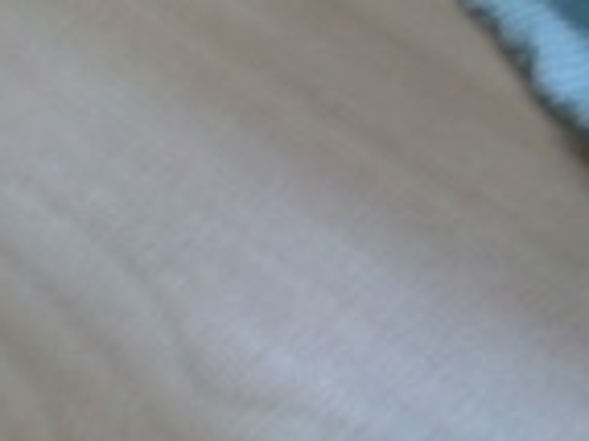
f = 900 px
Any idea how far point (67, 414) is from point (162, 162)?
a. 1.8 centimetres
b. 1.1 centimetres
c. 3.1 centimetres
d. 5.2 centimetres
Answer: d
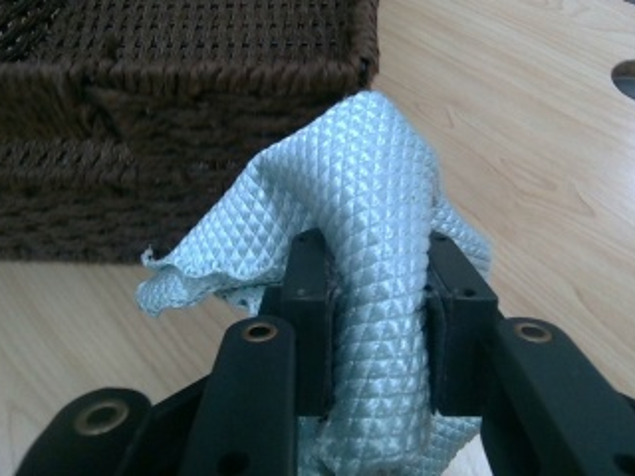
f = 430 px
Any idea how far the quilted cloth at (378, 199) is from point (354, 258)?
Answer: 1.3 centimetres.
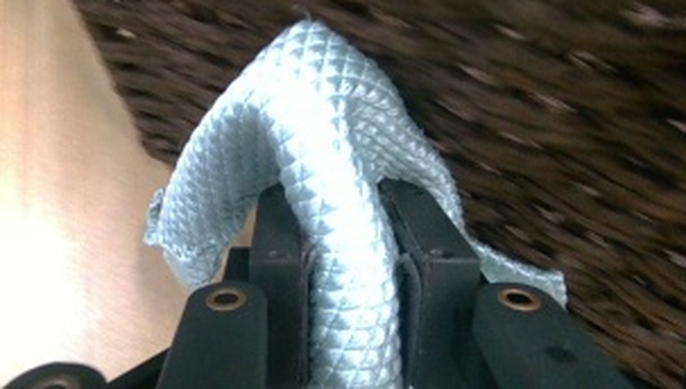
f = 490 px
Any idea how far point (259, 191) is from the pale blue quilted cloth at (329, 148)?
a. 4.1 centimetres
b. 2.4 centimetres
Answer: b
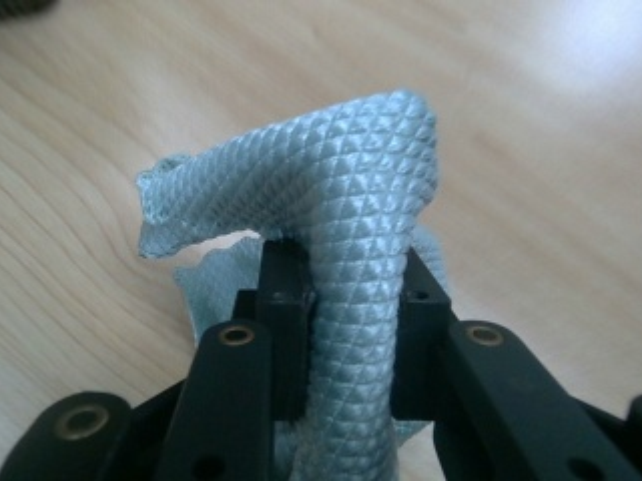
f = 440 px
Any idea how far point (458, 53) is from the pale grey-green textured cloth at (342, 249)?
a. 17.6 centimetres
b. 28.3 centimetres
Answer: a
